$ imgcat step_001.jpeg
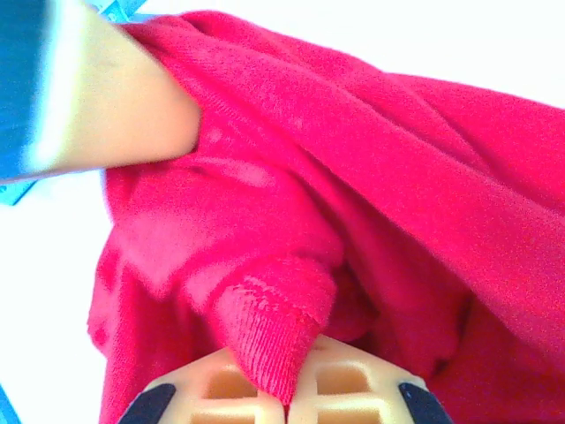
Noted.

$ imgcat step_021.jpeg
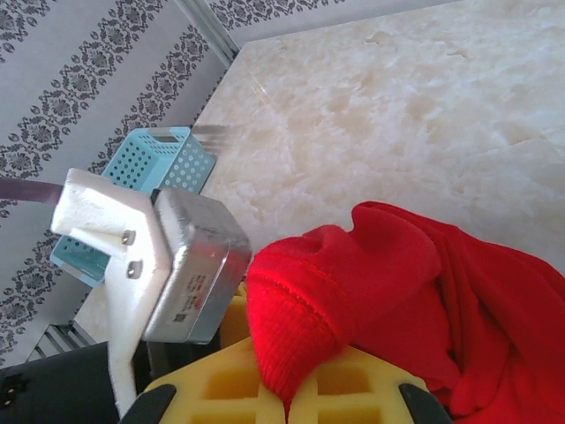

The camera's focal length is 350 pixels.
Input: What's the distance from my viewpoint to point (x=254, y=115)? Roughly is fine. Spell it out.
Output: Sixty-six centimetres.
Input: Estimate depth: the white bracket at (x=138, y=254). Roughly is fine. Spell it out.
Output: Eleven centimetres.
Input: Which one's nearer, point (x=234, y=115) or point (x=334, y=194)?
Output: Point (x=334, y=194).
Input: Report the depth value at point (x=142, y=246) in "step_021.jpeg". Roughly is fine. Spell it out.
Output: Eleven centimetres.
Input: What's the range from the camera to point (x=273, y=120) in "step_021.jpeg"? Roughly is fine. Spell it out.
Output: Sixty-two centimetres.
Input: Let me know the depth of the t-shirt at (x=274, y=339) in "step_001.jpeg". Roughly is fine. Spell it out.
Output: Seven centimetres.
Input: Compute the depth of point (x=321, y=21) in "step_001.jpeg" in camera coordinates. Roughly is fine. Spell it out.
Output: Forty centimetres.
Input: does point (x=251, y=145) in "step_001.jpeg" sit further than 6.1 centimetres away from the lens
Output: Yes.
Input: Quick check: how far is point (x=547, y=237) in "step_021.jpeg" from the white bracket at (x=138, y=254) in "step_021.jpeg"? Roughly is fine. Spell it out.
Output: Thirty-six centimetres.
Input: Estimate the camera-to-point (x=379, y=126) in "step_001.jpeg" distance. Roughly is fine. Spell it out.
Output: Nine centimetres.
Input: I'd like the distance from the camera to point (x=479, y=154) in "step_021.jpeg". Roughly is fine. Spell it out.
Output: Thirty-nine centimetres.
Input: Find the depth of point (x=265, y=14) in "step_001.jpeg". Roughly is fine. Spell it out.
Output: Forty-five centimetres.
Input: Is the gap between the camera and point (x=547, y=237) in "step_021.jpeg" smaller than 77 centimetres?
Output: Yes.
